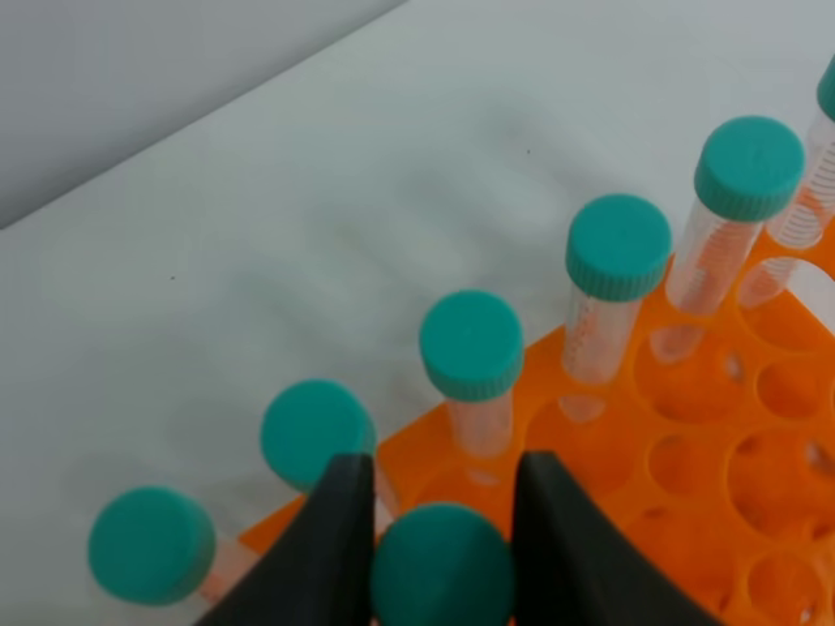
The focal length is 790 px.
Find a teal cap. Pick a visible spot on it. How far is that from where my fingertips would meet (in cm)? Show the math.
Where the fingertips would meet: at (446, 510), depth ~ 12.4 cm
Teal cap: at (151, 537), depth ~ 14.0 cm
Ahead = object depth - fingertip depth = 14.0 - 12.4 = 1.6 cm
Right of the fingertips ~ -5.1 cm
Down from the fingertips ~ 0.9 cm
Distance = sqrt(ahead**2 + right**2 + down**2) = sqrt(1.6**2 + (-5.1)**2 + 0.9**2) = 5.4 cm
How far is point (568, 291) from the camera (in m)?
0.316
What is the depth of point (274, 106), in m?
0.367
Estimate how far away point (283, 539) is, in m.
0.095
